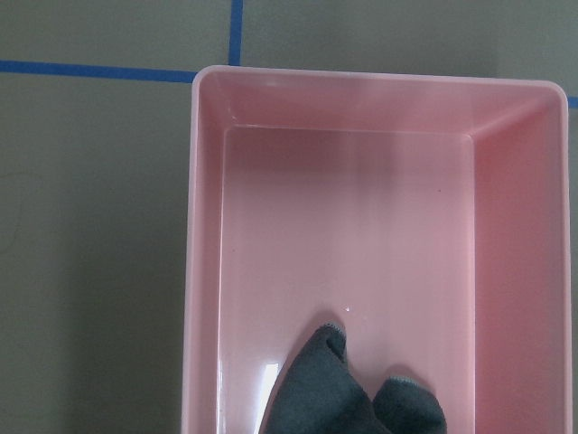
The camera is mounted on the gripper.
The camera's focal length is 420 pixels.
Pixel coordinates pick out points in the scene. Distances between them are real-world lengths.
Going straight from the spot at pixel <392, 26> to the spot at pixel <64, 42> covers 11.3 inches.
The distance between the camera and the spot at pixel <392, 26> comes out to 14.8 inches.
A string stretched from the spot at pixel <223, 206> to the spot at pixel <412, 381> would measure 8.6 inches.
